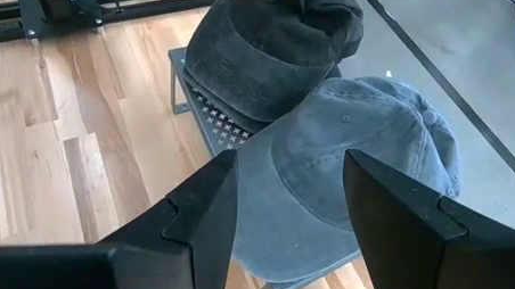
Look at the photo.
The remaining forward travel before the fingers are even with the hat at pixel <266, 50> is 33.9 cm.
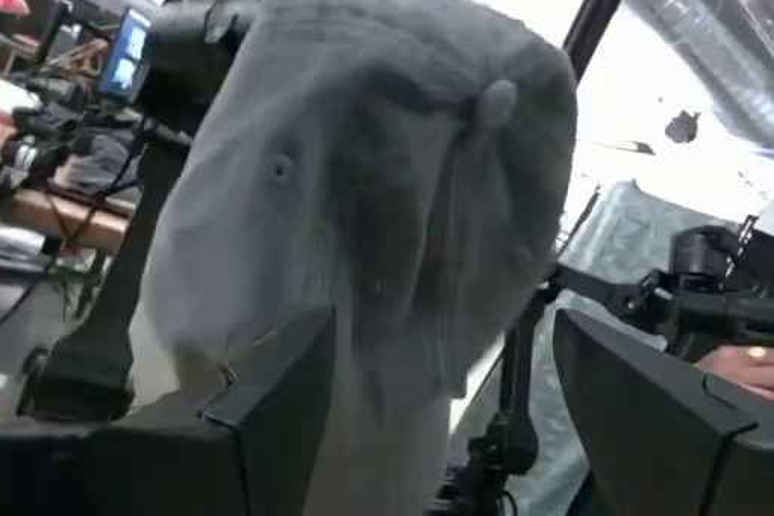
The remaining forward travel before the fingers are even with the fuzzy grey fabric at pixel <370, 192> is 3.7 cm.
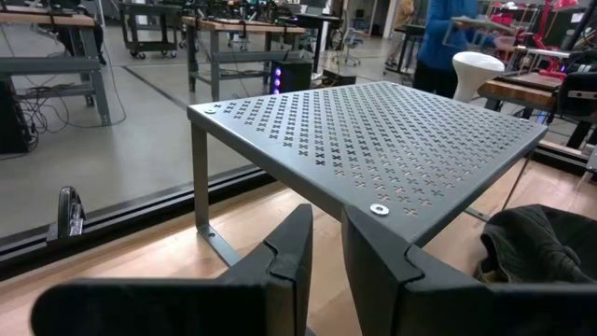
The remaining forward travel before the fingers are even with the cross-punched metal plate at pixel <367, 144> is 11.3 cm.
